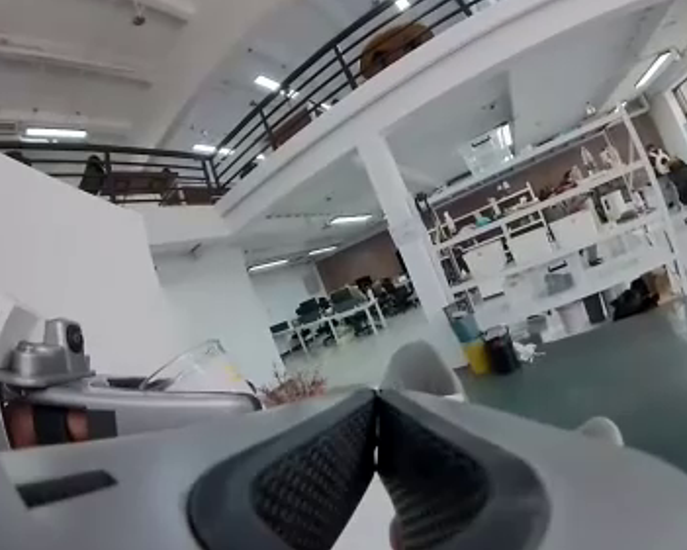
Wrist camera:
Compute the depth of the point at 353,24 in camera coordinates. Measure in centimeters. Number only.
254.8
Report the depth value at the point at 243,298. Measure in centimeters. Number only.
543.0
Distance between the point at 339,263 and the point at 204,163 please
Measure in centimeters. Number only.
423.8
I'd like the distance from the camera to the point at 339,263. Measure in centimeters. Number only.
757.1
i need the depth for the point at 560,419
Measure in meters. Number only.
1.311
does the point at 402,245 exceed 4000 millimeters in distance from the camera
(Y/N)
N
